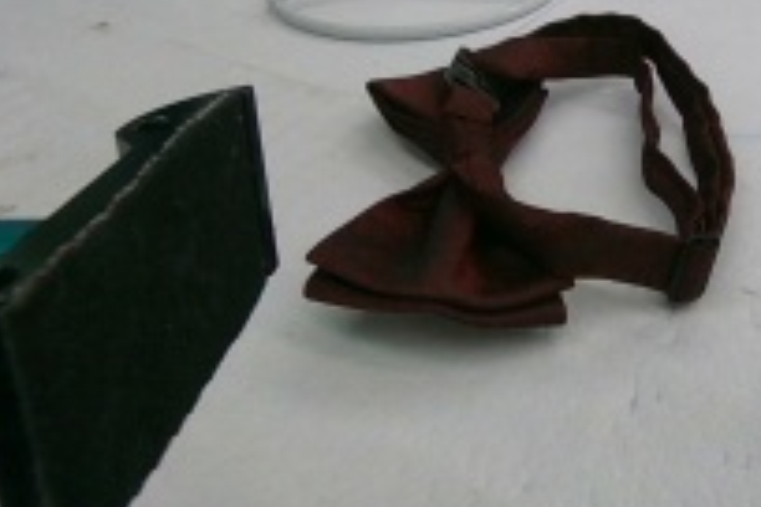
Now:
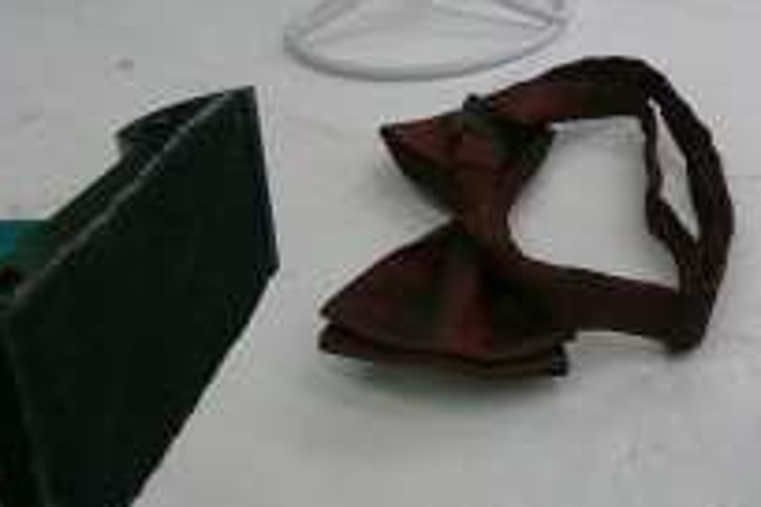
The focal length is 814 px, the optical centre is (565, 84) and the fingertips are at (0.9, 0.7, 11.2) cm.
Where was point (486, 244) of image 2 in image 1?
[480, 191]
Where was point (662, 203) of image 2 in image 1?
[659, 156]
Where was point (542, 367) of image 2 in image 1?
[539, 315]
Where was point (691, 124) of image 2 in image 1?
[689, 81]
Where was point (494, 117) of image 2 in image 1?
[486, 71]
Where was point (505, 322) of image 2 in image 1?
[500, 270]
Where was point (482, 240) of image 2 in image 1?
[475, 188]
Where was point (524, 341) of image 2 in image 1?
[520, 288]
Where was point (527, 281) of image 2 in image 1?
[523, 228]
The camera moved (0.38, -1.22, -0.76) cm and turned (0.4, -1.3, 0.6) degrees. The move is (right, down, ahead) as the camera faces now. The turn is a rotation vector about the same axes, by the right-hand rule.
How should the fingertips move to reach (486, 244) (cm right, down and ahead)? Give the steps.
Same point in image 1: (480, 191)
Lens distortion: small
With the camera's turn undone = (480, 191) rotated by (-0.4, 1.3, -0.6) degrees = (500, 197)
Disparity in y = 197 - 244 = -47 px
Pixels from centre = 197 - 84 = 113 px
Depth = (focal length × move down - pixels from centre × move ahead) / disparity = (814 × (-1.22) - 113 × (-0.76)) / (-47) = (-993.08 - (-85.88)) / (-47) = -907.2 / (-47) = 19.3 cm
Right of the camera = (x - centre x) × depth / focal length = (486 - 565) × 19.3 / 814 = -1.9 cm
Down from the camera = (y - centre y) × depth / focal length = (244 - 84) × 19.3 / 814 = 3.8 cm
From the fingertips = (right, down, depth) - fingertips = (-1.9, 3.8, 19.3) - (0.9, 0.7, 11.2) = (-2.8, 3.1, 8.1) cm
Between the fingers? no
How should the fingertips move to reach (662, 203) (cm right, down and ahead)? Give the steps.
Same point in image 1: (659, 156)
Lens distortion: small
With the camera's turn undone = (659, 156) rotated by (-0.4, 1.3, -0.6) degrees = (679, 161)
Disparity in y = 161 - 203 = -42 px
Pixels from centre = 161 - 84 = 77 px
Depth = (focal length × move down - pixels from centre × move ahead) / disparity = (814 × (-1.22) - 77 × (-0.76)) / (-42) = (-993.08 - (-58.52)) / (-42) = -934.56 / (-42) = 22.3 cm
Right of the camera = (x - centre x) × depth / focal length = (662 - 565) × 22.3 / 814 = 2.7 cm
Down from the camera = (y - centre y) × depth / focal length = (203 - 84) × 22.3 / 814 = 3.3 cm
From the fingertips = (right, down, depth) - fingertips = (2.7, 3.3, 22.3) - (0.9, 0.7, 11.2) = (1.8, 2.6, 11.1) cm
Between the fingers? no
